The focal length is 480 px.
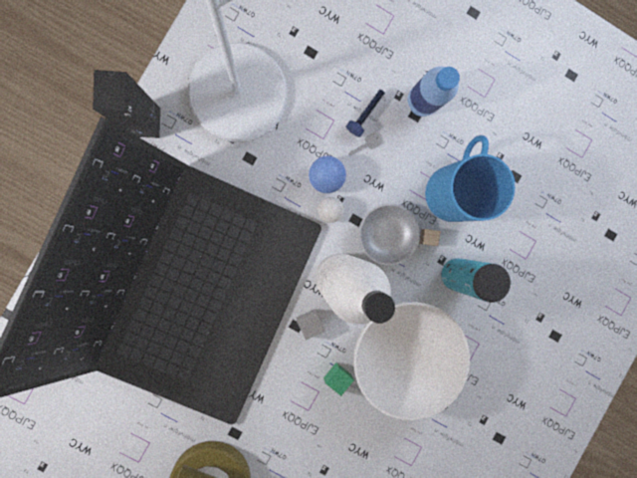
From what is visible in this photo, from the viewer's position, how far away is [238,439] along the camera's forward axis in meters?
0.75

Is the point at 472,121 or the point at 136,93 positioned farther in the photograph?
the point at 472,121

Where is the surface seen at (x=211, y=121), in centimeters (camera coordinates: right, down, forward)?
(-16.1, -17.6, 72.7)

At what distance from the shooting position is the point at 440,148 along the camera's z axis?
0.77 meters

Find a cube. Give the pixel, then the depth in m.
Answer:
[338, 378], 0.733 m

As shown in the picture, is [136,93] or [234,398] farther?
[234,398]

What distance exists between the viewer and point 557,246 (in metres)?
0.79

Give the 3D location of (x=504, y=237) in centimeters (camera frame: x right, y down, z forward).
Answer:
(30.1, -0.2, 78.5)

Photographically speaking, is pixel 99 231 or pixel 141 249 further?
pixel 141 249

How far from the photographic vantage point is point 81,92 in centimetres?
139.7

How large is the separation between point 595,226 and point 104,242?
752mm

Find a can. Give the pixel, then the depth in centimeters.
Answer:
[477, 279], 64.4 centimeters

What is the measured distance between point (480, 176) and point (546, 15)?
292 millimetres

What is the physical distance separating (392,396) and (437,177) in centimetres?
34.1

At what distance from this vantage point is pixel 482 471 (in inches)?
31.06

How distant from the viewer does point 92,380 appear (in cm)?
73.3

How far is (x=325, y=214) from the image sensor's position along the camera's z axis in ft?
2.37

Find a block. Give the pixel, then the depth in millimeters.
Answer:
[429,237], 749 millimeters

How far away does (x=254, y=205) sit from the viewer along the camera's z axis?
737 mm

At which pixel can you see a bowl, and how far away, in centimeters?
[412,361], 77.1 centimeters

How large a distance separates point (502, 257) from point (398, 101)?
0.30 metres
